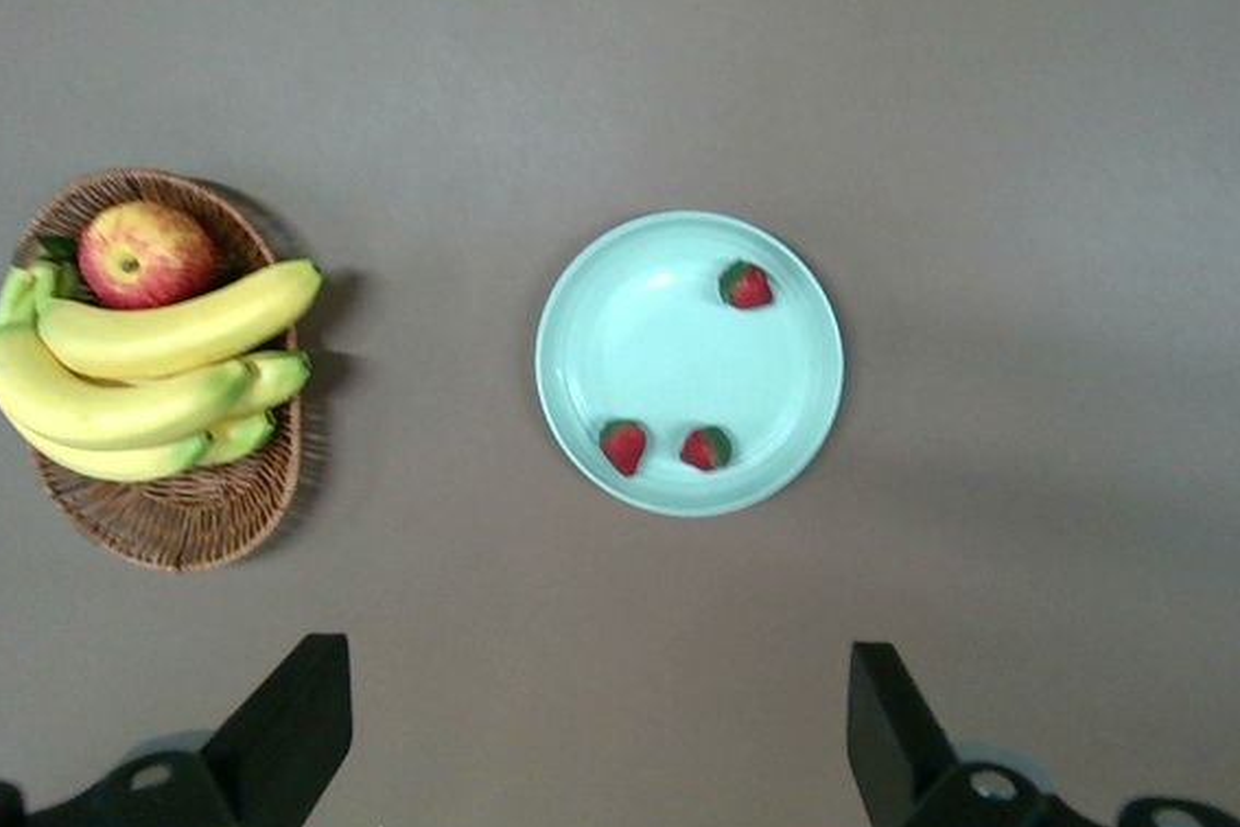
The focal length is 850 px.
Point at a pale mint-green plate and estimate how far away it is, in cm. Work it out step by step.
Location: (639, 340)
Edges: (536, 364), (843, 364)
Size in pixels = 843 - 536 = 307 px
Physical size: about 19.9 cm
Distance = focal length * physical size / size in pixels = 850 * 19.9 / 307 = 55.1 cm
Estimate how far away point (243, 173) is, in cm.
57.7
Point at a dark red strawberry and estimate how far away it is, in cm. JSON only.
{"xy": [707, 449], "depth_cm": 55.6}
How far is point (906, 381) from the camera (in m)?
0.563
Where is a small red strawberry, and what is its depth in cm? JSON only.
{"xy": [746, 289], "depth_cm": 53.8}
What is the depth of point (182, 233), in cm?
53.4
